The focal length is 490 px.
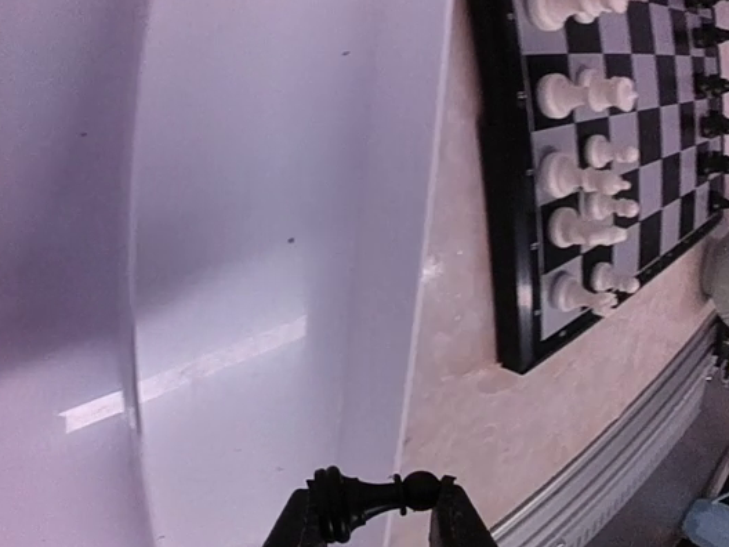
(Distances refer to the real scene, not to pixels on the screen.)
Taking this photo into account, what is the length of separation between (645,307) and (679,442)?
26.0 centimetres

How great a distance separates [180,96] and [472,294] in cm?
14.2

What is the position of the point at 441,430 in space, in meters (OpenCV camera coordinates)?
(0.035, 0.073, 0.218)

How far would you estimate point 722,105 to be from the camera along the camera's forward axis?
30.3 centimetres

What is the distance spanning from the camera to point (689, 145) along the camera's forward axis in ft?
0.899

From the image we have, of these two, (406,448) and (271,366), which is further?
(406,448)

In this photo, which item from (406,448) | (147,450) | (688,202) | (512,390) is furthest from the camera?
(688,202)

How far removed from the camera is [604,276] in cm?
22.6

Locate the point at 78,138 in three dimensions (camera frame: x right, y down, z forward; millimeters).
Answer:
(-78, -36, 114)

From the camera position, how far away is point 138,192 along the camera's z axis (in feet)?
0.415

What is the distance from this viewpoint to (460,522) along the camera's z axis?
7.7 cm

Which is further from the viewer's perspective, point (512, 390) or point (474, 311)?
point (512, 390)

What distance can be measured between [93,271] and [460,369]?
0.157m

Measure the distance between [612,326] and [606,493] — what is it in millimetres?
172

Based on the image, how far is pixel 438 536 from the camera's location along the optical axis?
0.266 feet

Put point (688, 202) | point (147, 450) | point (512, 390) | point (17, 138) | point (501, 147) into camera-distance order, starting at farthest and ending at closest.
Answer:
1. point (688, 202)
2. point (512, 390)
3. point (501, 147)
4. point (147, 450)
5. point (17, 138)

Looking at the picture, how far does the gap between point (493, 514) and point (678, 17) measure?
33.8 centimetres

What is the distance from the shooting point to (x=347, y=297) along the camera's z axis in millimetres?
171

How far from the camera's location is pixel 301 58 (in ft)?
0.468

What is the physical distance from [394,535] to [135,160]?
0.664 ft

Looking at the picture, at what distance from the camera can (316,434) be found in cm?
17.8

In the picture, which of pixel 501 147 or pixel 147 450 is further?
pixel 501 147

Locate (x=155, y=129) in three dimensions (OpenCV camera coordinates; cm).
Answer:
(-5.9, -4.0, 12.5)
